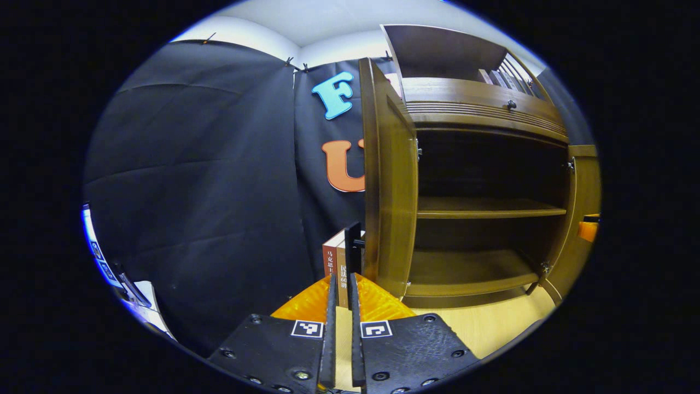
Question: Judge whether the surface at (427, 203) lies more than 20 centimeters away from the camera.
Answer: yes

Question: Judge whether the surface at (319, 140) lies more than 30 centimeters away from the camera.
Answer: yes

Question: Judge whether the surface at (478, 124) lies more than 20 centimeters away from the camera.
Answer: yes

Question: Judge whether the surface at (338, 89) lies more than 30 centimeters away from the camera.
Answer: yes

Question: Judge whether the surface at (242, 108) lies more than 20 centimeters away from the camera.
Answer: yes

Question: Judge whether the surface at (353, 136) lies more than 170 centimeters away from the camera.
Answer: no

